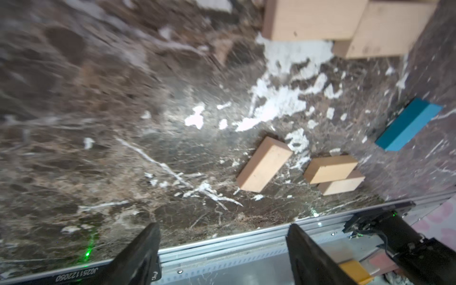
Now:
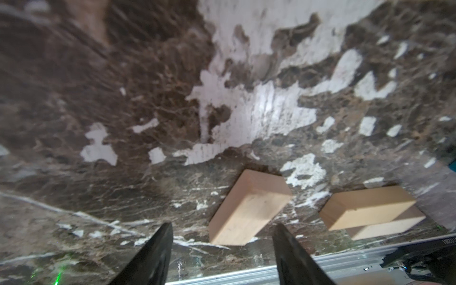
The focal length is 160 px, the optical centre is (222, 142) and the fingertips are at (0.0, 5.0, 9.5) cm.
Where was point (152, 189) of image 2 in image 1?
[212, 147]
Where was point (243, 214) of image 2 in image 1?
[264, 163]
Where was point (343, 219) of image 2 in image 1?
[318, 174]
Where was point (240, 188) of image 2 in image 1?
[264, 147]
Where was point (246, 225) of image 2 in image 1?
[264, 174]
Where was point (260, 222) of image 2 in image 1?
[272, 172]
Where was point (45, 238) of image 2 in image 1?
[130, 185]
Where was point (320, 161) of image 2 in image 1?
[306, 134]
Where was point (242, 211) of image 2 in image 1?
[265, 160]
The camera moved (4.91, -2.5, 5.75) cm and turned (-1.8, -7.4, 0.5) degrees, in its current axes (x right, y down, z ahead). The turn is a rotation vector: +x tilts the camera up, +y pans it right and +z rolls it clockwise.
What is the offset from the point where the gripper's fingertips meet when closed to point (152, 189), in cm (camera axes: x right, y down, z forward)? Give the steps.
Same point in image 1: (212, 147)
Lens distortion: small
Corrected for the turn = (212, 147) rotated by (1.8, 7.4, -0.5) degrees = (233, 142)
Parallax in x = 233 - 152 = 81 px
Pixels from centre = 233 - 222 = 11 px
Depth = (focal length · move right - pixels from centre · move ahead) / parallax = (160 · 4.91 - 11 · 5.75) / 81 = (785.6 - 63.25) / 81 = 722.35 / 81 = 8.9 cm
Right of the camera ≈ -3.9 cm
Down from the camera ≈ 2.4 cm
From the fingertips = (right, down, depth) - fingertips = (-3.9, 2.4, 8.9) - (0.0, 5.0, 9.5) = (-3.9, -2.6, -0.6) cm
Would closing now pinch that exact spot? no
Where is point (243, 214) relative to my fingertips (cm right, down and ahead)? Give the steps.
Same point in image 1: (264, 163)
Lens distortion: small
Corrected for the turn = (264, 163) rotated by (1.8, 7.4, -0.5) degrees = (287, 158)
Parallax in y = 158 - 214 = -56 px
Pixels from centre = 158 - 142 = 16 px
Depth = (focal length · move down - pixels from centre · move ahead) / parallax = (160 · (-2.5) - 16 · 5.75) / (-56) = (-400 - 92) / (-56) = -492 / (-56) = 8.8 cm
Right of the camera ≈ 1.1 cm
Down from the camera ≈ 3.7 cm
From the fingertips = (right, down, depth) - fingertips = (1.1, 3.7, 8.8) - (0.0, 5.0, 9.5) = (1.1, -1.3, -0.7) cm
Would closing now pinch that exact spot? maybe
